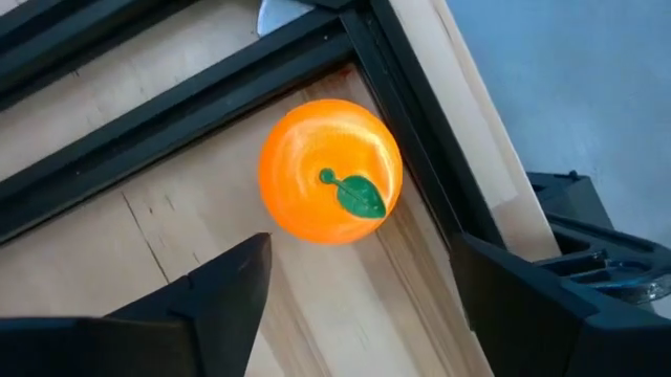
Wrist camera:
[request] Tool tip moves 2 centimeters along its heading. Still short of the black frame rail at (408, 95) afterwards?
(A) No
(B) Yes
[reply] B
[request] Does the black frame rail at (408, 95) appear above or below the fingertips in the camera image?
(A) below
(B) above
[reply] B
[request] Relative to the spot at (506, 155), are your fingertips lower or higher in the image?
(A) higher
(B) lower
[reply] B
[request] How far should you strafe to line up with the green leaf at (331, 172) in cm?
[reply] 1.2 centimeters to the left
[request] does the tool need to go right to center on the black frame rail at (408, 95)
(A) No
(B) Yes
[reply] B
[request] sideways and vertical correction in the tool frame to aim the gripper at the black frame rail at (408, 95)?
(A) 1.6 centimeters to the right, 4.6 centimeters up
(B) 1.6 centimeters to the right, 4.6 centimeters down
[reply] A
